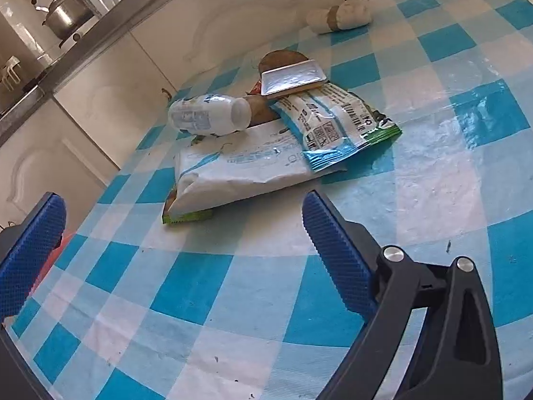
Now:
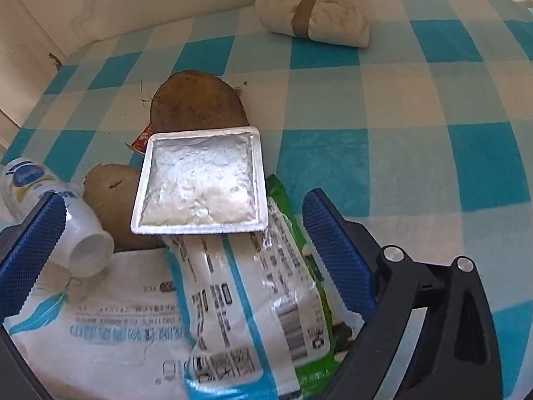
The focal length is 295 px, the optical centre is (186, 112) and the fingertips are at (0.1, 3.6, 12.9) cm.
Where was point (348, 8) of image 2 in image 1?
[355, 5]
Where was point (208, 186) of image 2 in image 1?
[296, 77]
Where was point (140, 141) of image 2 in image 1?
[255, 89]
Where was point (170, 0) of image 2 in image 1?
[252, 33]
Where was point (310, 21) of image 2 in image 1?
[337, 17]
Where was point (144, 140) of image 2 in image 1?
[257, 86]
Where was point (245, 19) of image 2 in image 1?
[303, 33]
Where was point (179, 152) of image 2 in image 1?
[278, 75]
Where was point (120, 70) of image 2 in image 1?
[227, 78]
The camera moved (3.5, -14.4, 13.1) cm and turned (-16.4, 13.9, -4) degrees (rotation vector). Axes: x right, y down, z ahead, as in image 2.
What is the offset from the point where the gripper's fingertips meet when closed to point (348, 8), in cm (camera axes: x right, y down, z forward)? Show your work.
Match in image 1: (355, 5)
Lens distortion: too large to triangulate
Estimated depth: about 18.9 cm
Right of the camera: about 12.3 cm
Down from the camera: about -7.8 cm
From the fingertips = (right, down, depth) - fingertips = (12.3, -7.8, 18.9) - (0.1, 3.6, 12.9) = (12.2, -11.4, 6.0) cm
Between the fingers? no
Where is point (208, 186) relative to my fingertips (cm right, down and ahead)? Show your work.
Match in image 1: (296, 77)
Lens distortion: small
Corrected for the turn = (296, 77) rotated by (16.4, -13.9, 4) degrees = (230, -4)
Shift in y = -4 - 186 = -190 px
Pixels from centre = -4 - 112 = -116 px
Depth = (focal length * move down - pixels from centre * move ahead) / shift = (295 * (-14.4) - (-116) * 13.1) / (-190) = (-4248 - (-1519.6)) / (-190) = -2728.4 / (-190) = 14.4 cm
Right of the camera = (x - centre x) * depth / focal length = (208 - 186) * 14.4 / 295 = 1.1 cm
Down from the camera = (y - centre y) * depth / focal length = (186 - 112) * 14.4 / 295 = 3.6 cm
From the fingertips = (right, down, depth) - fingertips = (1.1, 3.6, 14.4) - (0.1, 3.6, 12.9) = (1.0, 0.0, 1.5) cm
Between the fingers? maybe
